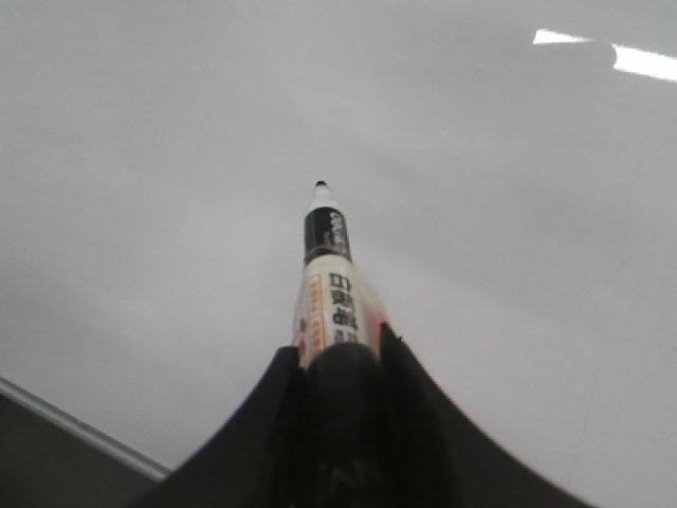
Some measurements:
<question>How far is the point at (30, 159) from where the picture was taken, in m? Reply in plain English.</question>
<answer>The z-distance from the camera to the point at (30, 159) is 0.389 m.</answer>
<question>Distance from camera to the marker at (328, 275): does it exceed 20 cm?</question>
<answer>no</answer>
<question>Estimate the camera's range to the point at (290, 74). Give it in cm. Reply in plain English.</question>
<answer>The point at (290, 74) lies at roughly 28.8 cm from the camera.</answer>
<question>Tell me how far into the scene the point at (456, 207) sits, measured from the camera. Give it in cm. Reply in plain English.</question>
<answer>The distance from the camera to the point at (456, 207) is 27.4 cm.</answer>
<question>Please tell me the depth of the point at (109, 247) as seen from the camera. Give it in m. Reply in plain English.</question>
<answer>Along the camera's viewing axis, the point at (109, 247) is 0.384 m out.</answer>
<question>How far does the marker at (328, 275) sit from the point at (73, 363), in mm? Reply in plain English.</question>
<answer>The segment joining the point at (73, 363) and the marker at (328, 275) has a length of 379 mm.</answer>
